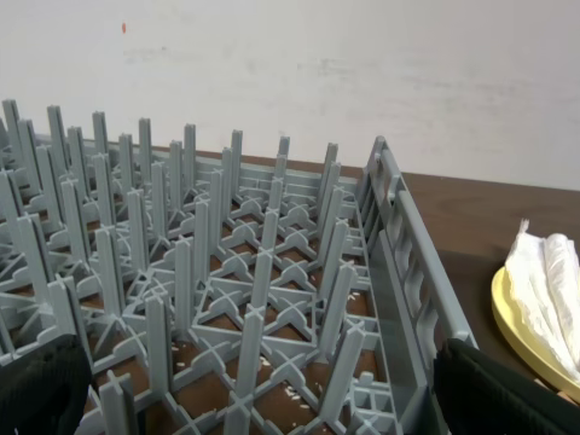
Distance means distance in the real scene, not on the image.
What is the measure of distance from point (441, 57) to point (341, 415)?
1.610 ft

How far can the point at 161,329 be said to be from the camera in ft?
0.691

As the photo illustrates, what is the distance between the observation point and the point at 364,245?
0.410 metres

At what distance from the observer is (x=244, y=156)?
23.79 inches

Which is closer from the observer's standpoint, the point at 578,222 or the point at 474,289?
the point at 474,289

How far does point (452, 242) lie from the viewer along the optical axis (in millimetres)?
477

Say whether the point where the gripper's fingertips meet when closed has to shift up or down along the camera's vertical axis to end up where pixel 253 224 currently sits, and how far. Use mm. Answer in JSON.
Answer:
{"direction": "up", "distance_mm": 27}

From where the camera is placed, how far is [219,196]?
35.8 centimetres

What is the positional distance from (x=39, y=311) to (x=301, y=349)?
0.646 ft

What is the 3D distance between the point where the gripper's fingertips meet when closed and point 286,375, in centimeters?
18.8

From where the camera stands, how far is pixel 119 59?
1.745 feet

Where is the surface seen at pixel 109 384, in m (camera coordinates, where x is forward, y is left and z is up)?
(0.156, 0.074, -0.069)

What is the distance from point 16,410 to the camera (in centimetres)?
6.7

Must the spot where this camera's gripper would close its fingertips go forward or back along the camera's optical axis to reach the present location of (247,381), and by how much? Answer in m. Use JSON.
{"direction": "forward", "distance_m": 0.139}

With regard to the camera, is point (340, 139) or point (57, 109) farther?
point (340, 139)

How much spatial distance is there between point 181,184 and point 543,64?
0.521 metres

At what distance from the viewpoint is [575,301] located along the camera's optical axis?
14.13 inches

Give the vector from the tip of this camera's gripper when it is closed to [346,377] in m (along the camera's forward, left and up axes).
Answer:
(0.127, -0.039, -0.056)

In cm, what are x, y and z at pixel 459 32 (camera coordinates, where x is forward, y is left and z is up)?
(53.8, -22.6, 24.8)

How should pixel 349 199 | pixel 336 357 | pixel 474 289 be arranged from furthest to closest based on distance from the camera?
pixel 349 199
pixel 474 289
pixel 336 357

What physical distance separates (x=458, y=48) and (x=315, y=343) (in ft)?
1.518

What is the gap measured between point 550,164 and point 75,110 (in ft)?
2.431

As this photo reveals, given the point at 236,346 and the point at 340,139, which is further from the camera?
the point at 340,139

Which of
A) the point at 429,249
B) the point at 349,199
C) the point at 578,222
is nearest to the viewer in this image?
the point at 429,249

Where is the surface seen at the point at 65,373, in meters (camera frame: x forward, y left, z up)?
(0.083, 0.050, -0.035)

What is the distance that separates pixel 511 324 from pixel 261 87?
0.420 metres

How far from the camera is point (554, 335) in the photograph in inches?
13.18
